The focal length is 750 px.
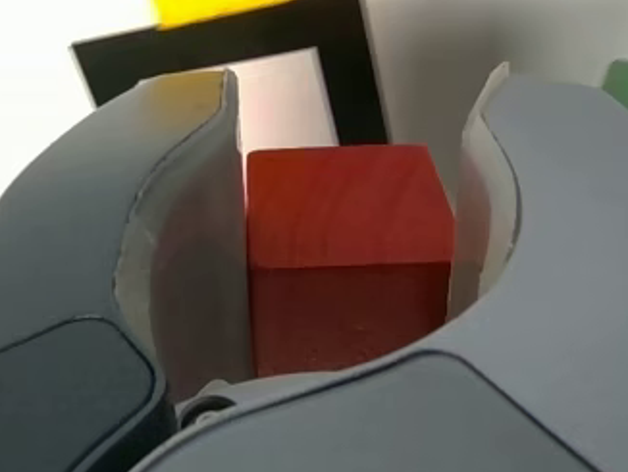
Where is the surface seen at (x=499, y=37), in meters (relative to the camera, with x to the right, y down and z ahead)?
(0.056, -0.061, 0.230)

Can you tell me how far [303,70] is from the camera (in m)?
0.240

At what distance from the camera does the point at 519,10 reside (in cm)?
22.5

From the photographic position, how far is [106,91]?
0.818 ft

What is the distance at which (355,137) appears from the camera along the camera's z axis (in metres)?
0.255

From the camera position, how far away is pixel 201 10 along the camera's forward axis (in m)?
0.188

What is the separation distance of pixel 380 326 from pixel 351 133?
5.24 inches

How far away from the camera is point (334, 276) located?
0.126 meters

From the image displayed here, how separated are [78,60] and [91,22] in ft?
0.051

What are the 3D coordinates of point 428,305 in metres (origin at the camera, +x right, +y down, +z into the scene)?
(0.019, 0.011, 0.129)

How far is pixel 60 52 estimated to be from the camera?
0.240 metres

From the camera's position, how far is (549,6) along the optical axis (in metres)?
0.223

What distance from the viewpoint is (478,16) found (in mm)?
226

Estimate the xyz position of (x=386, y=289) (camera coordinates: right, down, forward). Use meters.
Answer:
(0.012, 0.009, 0.127)

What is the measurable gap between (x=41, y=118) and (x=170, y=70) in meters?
0.053
